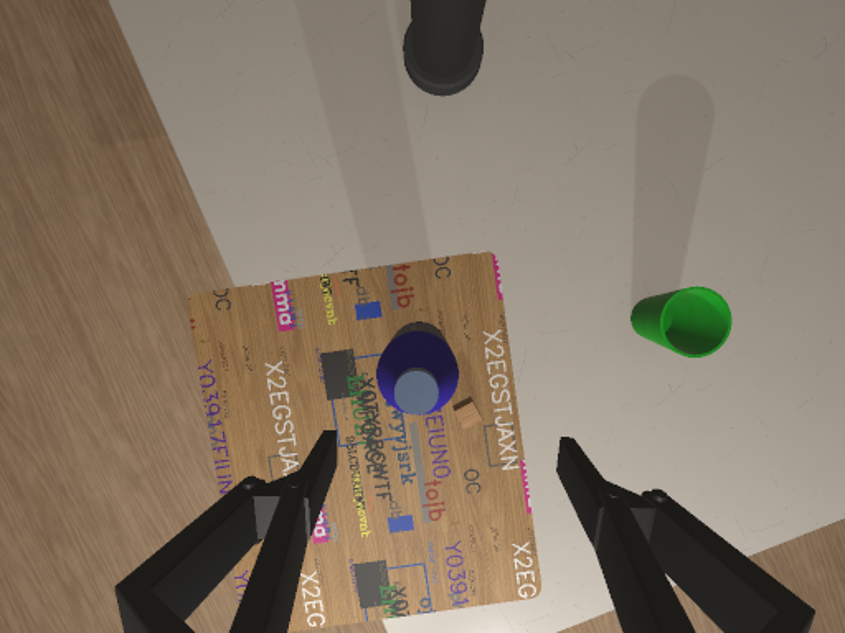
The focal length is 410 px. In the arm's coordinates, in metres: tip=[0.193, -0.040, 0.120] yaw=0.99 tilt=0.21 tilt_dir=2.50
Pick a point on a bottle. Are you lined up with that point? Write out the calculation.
Bottle: at (418, 381)
Where the gripper would land: (438, 393)
Offset right in the image: about -0.014 m
Offset up in the image: about 0.008 m
Image right, in the arm's axes = (cos(yaw), sin(yaw)) = (cos(0.99), sin(0.99)) = (0.549, 0.836)
Image up, in the arm's axes = (-sin(yaw), cos(yaw)) = (-0.836, 0.549)
Move = offset right * image right + offset up * image up = -0.014 * (0.549, 0.836) + 0.008 * (-0.836, 0.549) = (-0.014, -0.007) m
Goal = tip + move = (0.193, -0.040) + (-0.014, -0.007) = (0.179, -0.047) m
Distance to move = sqrt((-0.014)^2 + (-0.007)^2) = 0.016 m
Lined up (within 0.02 m)? 0.016 < 0.02, so yes
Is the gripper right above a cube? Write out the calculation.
Cube: at (467, 412)
Where the gripper would land: (438, 393)
Offset right in the image: about 0.043 m
Offset up in the image: about -0.067 m
Image right, in the arm's axes = (cos(yaw), sin(yaw)) = (cos(0.99), sin(0.99)) = (0.549, 0.836)
Image up, in the arm's axes = (-sin(yaw), cos(yaw)) = (-0.836, 0.549)
Move = offset right * image right + offset up * image up = 0.043 * (0.549, 0.836) + (-0.067) * (-0.836, 0.549) = (0.080, -0.001) m
Goal = tip + move = (0.193, -0.040) + (0.080, -0.001) = (0.273, -0.041) m
Distance to move = sqrt(0.080^2 + (-0.001)^2) = 0.080 m
Lined up (within 0.02 m)? 0.080 >= 0.02, so no
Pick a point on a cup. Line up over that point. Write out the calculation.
Cup: at (684, 320)
Where the gripper would land: (438, 393)
Offset right in the image: about 0.286 m
Offset up in the image: about 0.044 m
Image right, in the arm's axes = (cos(yaw), sin(yaw)) = (cos(0.99), sin(0.99)) = (0.549, 0.836)
Image up, in the arm's axes = (-sin(yaw), cos(yaw)) = (-0.836, 0.549)
Move = offset right * image right + offset up * image up = 0.286 * (0.549, 0.836) + 0.044 * (-0.836, 0.549) = (0.120, 0.263) m
Goal = tip + move = (0.193, -0.040) + (0.120, 0.263) = (0.313, 0.223) m
Distance to move = sqrt(0.120^2 + 0.263^2) = 0.289 m
Lined up to begin with (within 0.02 m)? 0.289 >= 0.02, so no
